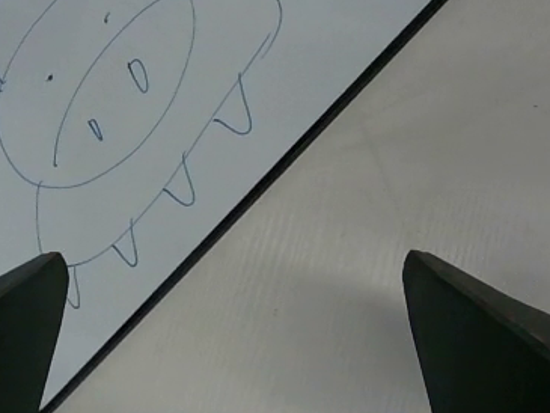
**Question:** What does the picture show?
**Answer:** It shows part of a simple blue line drawing of an animal with four short legs on a white surface with a black edge, next to a pale tabletop, with the dark tips of my gripper at the left and right.

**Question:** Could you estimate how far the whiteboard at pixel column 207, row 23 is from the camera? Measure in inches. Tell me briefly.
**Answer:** It's 15.6 inches away.

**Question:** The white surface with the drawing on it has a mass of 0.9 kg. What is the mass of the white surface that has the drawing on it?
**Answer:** Its mass is 0.9 kg.

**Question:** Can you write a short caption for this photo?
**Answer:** A pig-like doodle in blue pen on a white surface, seen between dark gripper fingers.

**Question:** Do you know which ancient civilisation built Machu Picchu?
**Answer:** The Inca

